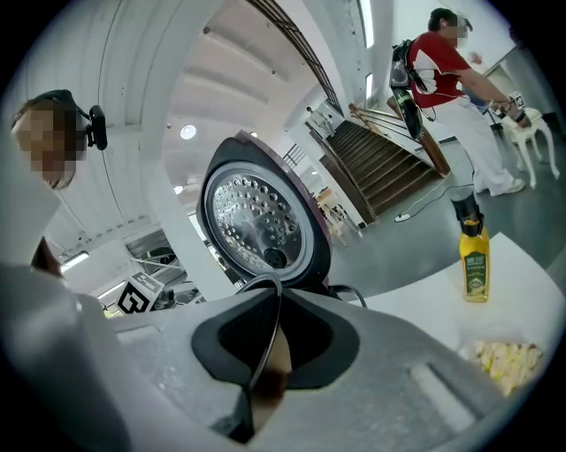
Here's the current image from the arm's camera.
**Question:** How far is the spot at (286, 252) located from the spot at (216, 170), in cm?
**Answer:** Around 17.8 centimetres.

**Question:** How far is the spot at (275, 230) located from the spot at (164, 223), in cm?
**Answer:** Around 140.0 centimetres.

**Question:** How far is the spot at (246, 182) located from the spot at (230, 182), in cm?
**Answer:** Around 3.3 centimetres.

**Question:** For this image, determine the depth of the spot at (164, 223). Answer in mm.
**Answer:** Around 1050 millimetres.

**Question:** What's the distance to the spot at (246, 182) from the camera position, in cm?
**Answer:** Around 18.7 centimetres.

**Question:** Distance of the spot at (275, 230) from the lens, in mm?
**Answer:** Around 209 millimetres.

